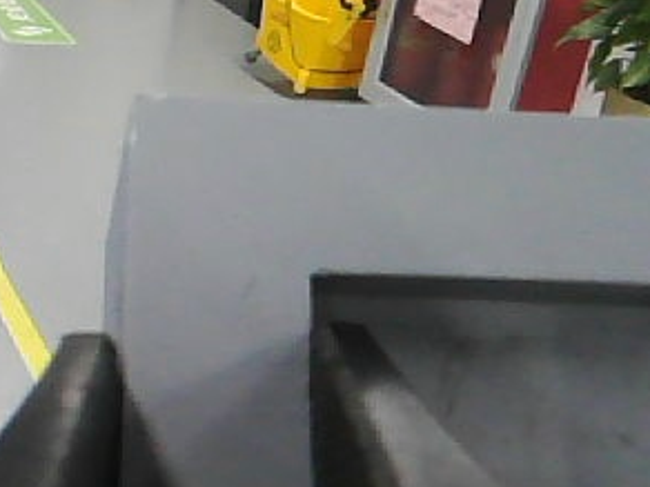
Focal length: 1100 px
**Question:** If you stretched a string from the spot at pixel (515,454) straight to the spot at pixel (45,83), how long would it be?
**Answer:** 341.4cm

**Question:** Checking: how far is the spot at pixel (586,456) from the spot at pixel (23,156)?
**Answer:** 284.2cm

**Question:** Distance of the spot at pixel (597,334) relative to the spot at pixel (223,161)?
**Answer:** 5.1cm

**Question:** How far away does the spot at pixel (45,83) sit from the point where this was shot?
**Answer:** 338.5cm

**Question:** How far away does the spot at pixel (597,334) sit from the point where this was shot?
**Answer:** 13.9cm

